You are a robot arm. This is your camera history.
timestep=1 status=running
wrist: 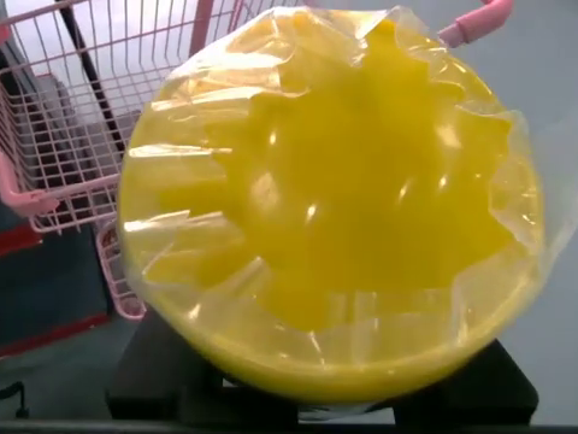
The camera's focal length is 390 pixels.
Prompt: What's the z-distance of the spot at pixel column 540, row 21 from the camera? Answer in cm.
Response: 210.9 centimetres

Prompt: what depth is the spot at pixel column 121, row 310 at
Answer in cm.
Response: 94.8 centimetres

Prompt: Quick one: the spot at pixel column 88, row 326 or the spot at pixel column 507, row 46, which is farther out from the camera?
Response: the spot at pixel column 507, row 46

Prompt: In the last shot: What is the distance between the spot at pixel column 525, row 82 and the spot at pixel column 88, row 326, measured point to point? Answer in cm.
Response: 207.0 centimetres

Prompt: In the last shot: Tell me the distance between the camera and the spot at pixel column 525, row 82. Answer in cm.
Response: 190.0 centimetres

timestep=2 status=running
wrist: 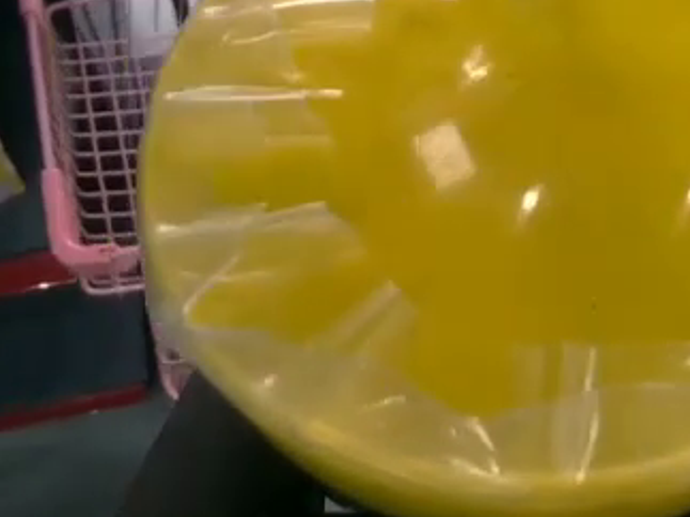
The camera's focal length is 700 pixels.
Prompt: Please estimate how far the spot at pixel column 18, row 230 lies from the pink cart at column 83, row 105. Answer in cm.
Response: 15.5 centimetres

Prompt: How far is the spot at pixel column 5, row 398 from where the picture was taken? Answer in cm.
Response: 106.5 centimetres

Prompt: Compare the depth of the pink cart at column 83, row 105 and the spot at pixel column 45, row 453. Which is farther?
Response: the spot at pixel column 45, row 453

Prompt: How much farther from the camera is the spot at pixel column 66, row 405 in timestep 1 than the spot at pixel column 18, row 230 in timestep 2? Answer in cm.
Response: 22.5 centimetres

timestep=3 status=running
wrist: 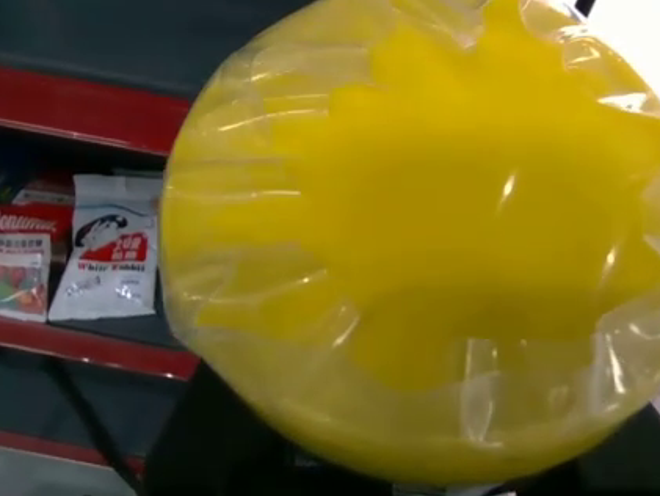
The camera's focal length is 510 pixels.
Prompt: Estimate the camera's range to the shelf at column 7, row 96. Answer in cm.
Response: 35.6 centimetres

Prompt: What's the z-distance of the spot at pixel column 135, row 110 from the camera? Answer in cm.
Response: 34.9 centimetres

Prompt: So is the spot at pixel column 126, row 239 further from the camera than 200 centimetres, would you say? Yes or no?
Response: no

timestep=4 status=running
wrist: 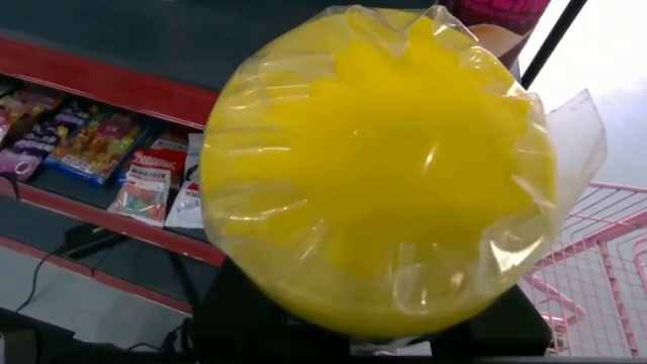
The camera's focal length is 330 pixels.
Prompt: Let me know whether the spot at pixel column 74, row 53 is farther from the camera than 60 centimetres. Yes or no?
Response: no

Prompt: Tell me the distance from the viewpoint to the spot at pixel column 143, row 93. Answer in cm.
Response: 33.1 centimetres

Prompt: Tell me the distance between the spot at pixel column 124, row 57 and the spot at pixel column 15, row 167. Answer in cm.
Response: 63.1 centimetres

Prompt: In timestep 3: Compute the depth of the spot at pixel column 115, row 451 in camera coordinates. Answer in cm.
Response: 98.2 centimetres

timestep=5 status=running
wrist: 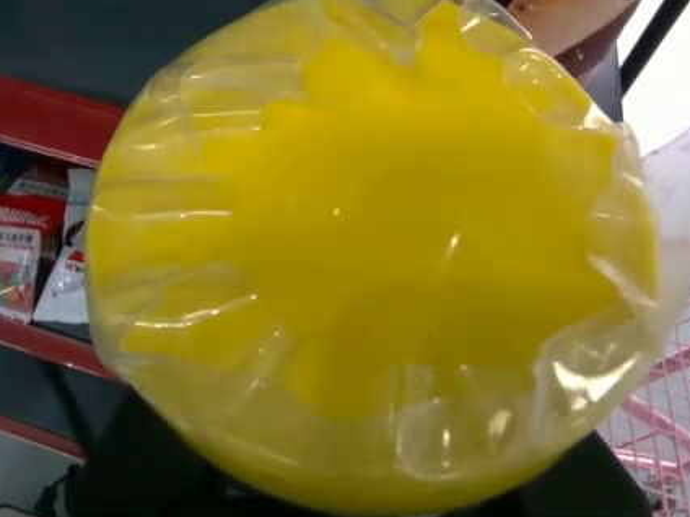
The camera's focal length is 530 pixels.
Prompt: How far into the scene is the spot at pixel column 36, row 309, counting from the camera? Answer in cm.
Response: 64.1 centimetres

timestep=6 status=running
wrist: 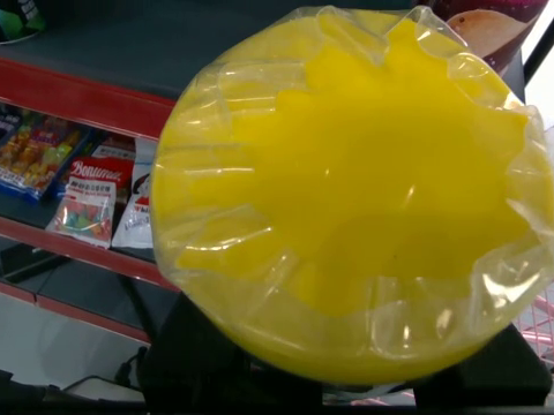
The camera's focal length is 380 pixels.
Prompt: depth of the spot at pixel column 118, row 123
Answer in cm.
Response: 32.7 centimetres

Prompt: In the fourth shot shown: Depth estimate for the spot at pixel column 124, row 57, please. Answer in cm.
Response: 33.4 centimetres

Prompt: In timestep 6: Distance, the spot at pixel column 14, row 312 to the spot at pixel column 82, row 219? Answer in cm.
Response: 64.0 centimetres

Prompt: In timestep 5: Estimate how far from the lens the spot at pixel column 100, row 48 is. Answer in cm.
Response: 31.3 centimetres

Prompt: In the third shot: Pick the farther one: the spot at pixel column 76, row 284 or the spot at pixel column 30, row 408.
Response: the spot at pixel column 30, row 408

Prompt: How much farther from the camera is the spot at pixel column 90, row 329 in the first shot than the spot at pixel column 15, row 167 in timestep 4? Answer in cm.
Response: 28.8 centimetres

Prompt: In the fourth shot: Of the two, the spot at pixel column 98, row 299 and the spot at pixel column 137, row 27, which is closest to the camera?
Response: the spot at pixel column 137, row 27

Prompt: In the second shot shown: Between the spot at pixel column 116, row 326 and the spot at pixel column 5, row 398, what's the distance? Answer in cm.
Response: 17.9 centimetres

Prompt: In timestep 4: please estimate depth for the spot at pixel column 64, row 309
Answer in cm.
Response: 104.2 centimetres

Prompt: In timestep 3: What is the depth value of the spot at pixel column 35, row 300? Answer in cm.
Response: 69.9 centimetres

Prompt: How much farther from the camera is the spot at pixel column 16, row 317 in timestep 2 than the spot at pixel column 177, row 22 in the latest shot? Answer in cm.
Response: 72.5 centimetres

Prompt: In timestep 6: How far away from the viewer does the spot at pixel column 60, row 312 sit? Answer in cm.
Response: 109.1 centimetres

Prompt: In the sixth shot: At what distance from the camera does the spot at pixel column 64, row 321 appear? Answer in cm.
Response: 110.2 centimetres

